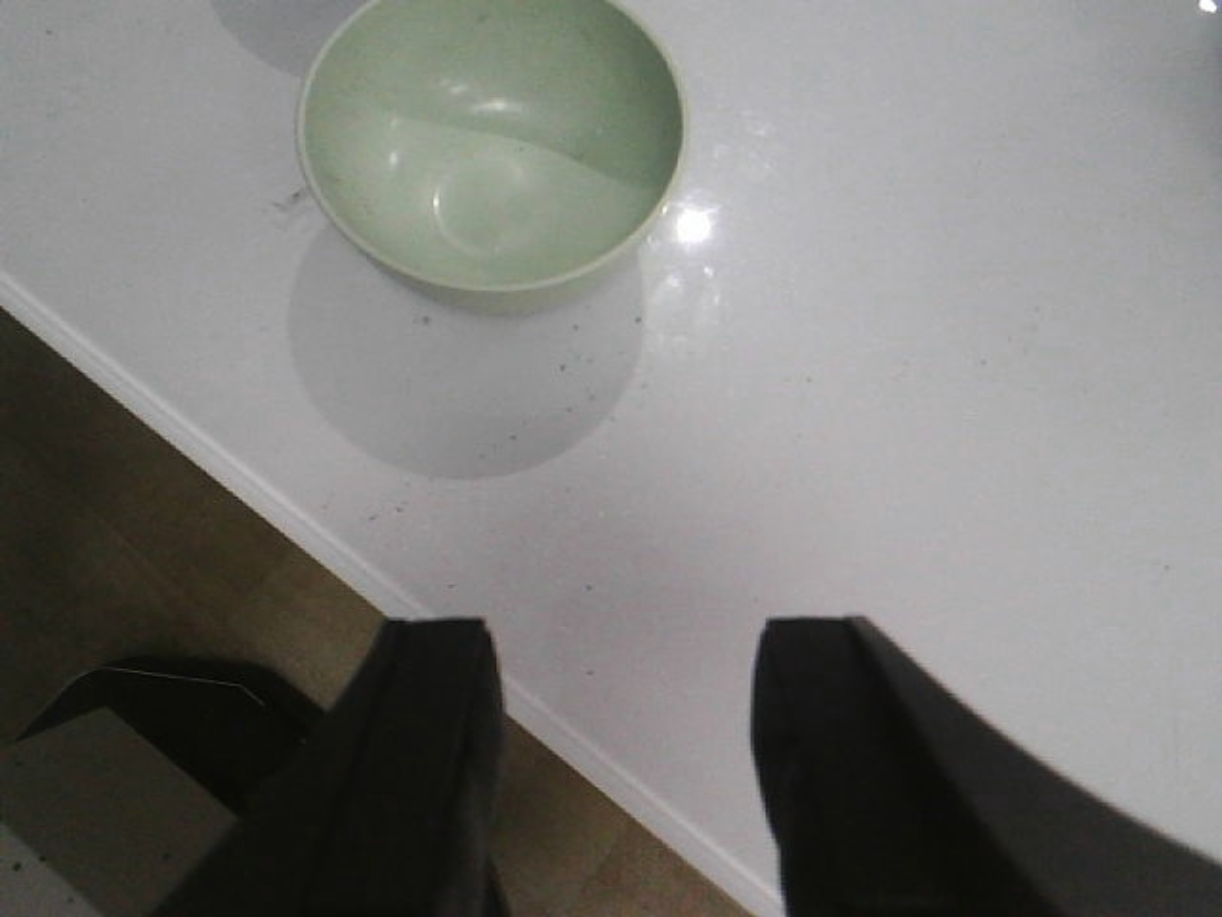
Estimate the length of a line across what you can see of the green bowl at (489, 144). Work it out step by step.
Actual span ≈ 12.9 cm
Opposite edges: (298, 146), (680, 146)
Apparent span = 680 − 298 = 382 px
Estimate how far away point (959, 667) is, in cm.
33.1
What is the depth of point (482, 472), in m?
0.344
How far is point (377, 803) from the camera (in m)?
0.081
